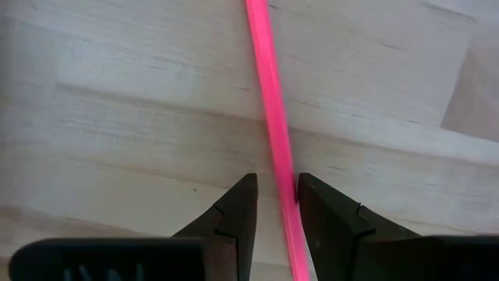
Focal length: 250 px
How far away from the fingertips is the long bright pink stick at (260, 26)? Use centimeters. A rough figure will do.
6

